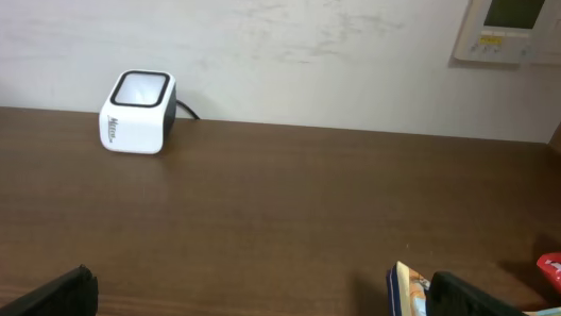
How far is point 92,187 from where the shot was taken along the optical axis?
408 millimetres

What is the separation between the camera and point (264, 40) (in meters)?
0.564

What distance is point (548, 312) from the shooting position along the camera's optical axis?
0.278 m

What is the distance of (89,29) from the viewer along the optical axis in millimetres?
540

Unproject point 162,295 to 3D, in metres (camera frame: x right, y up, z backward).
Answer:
(-0.102, -0.117, -0.288)

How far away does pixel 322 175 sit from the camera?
49.2 cm

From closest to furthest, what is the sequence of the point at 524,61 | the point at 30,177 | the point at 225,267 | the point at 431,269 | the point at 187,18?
the point at 225,267 < the point at 431,269 < the point at 30,177 < the point at 187,18 < the point at 524,61

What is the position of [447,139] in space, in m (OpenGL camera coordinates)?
(0.308, 0.033, -0.653)

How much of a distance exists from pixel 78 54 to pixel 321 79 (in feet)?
1.355

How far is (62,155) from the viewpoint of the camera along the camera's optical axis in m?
0.464

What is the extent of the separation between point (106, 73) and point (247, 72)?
241 mm

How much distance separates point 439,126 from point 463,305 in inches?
25.00

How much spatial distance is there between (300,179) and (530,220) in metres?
0.294

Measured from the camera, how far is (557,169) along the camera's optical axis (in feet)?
1.936

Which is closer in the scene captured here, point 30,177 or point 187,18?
point 30,177

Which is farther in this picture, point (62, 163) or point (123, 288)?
point (62, 163)

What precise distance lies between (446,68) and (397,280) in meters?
0.457

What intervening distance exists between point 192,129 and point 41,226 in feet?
0.934

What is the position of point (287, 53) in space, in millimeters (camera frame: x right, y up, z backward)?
(11, 173, -577)

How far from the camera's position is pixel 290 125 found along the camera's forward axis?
63.9 cm

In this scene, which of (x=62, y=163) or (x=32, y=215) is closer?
(x=32, y=215)

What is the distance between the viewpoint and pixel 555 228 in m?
0.440

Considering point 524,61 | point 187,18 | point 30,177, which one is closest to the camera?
point 30,177
